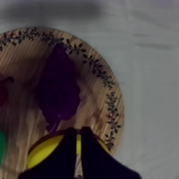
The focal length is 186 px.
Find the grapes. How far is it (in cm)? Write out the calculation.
Pixel: (59, 91)
Edges: (36, 91), (77, 84)
Size in the image = sqrt((77 - 36)**2 + (91 - 84)**2) = 42 px
True size ~ 6.2 cm
Distance from the camera = focal length * true size / size in the image = 186 * 6.2 / 42 = 27.5 cm
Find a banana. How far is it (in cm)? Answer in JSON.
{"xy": [43, 149], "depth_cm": 27.2}
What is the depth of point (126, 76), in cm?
33.2
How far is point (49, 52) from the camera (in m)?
0.283
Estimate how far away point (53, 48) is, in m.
0.269
